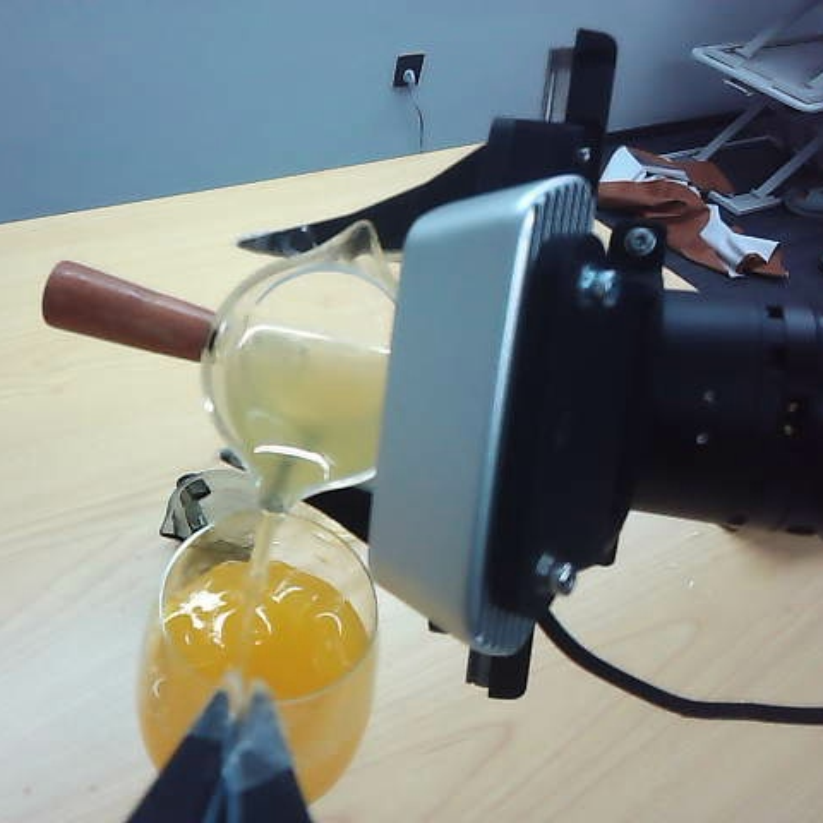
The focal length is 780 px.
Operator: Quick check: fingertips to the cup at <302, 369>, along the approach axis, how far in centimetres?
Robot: around 11.3 centimeters
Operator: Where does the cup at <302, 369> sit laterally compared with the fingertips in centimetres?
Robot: 0.6 centimeters to the right
